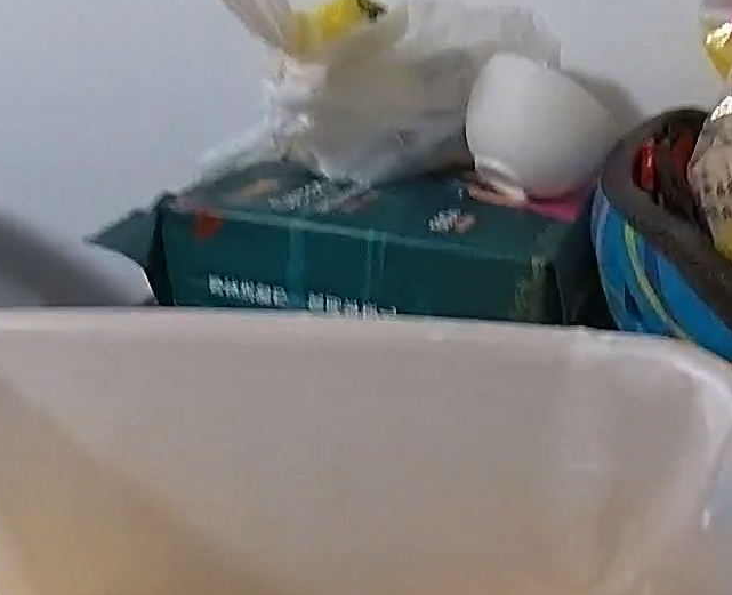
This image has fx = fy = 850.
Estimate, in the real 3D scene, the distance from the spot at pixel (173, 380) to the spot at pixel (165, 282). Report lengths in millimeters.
Roughly 324 millimeters.
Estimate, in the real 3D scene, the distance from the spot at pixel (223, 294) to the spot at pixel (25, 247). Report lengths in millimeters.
Roughly 481 millimeters.
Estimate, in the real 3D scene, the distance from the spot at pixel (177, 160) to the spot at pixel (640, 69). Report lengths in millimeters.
Roughly 425 millimeters.
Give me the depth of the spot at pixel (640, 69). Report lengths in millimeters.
The depth is 575 millimeters.
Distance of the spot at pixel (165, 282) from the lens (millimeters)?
581 millimeters, roughly.
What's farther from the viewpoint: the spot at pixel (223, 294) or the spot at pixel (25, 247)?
That would be the spot at pixel (25, 247).
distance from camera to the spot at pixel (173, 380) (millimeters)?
Depth: 269 millimeters.
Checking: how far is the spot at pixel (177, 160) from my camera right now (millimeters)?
Estimated at 788 millimeters.
